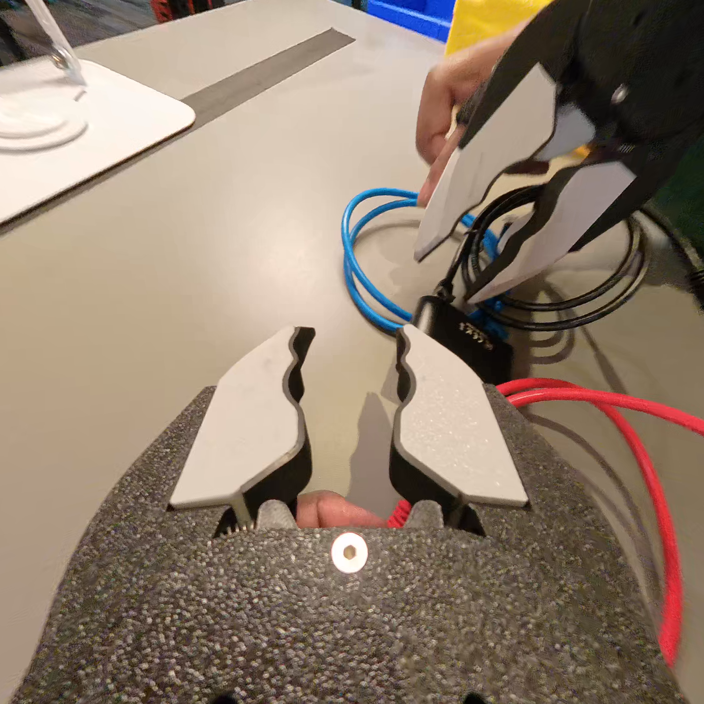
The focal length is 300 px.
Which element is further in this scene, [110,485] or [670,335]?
[670,335]

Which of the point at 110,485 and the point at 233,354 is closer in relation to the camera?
the point at 110,485

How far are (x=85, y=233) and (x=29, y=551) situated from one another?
0.193 meters

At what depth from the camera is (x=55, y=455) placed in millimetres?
141

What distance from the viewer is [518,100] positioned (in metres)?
0.133

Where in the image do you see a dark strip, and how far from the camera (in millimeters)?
(266, 68), 367 millimeters

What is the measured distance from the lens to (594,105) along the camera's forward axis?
0.137 m

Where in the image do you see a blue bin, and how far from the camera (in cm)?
(411, 15), 50.3 cm

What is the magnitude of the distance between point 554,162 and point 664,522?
0.390 metres

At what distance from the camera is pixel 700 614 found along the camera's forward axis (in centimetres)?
15.2

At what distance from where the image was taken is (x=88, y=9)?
2287 millimetres

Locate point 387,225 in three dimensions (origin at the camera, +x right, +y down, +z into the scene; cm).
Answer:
(3.1, -11.1, 26.0)

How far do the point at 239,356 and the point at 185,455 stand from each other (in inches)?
4.57

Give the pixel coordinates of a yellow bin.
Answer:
(487, 30)

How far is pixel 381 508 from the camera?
15.3cm

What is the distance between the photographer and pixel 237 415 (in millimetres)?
81

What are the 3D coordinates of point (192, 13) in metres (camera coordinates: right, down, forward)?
(-0.947, -2.006, 1.752)

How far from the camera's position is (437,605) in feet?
0.144

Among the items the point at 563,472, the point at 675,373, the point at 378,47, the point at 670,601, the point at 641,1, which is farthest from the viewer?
the point at 378,47

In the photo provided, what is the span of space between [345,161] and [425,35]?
0.439 meters
